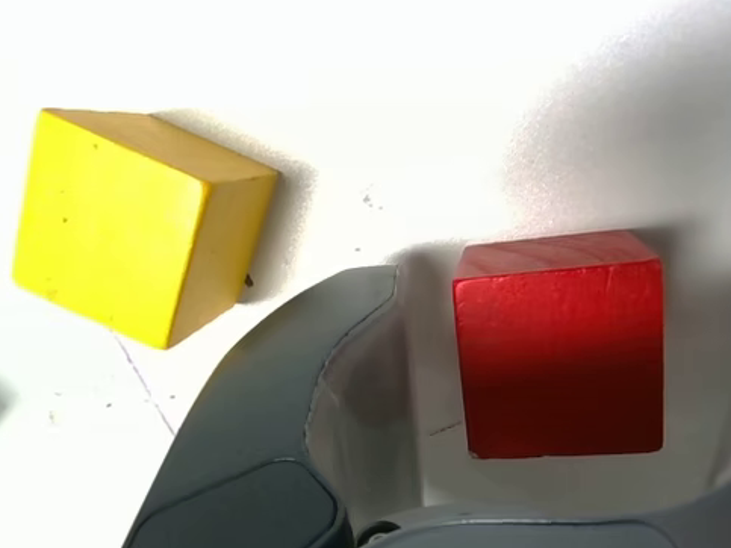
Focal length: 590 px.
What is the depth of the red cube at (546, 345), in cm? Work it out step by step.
Actual size ≈ 3.9 cm
Endpoints: (457, 350), (662, 340)
Apparent size = √((662 − 457)² + (350 − 340)²) = 205 px
Distance = focal length × actual size / apparent size = 590 × 3.9 / 205 = 11.2 cm
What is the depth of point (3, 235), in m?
0.175
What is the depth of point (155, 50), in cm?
15.1
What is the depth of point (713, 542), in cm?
5.9
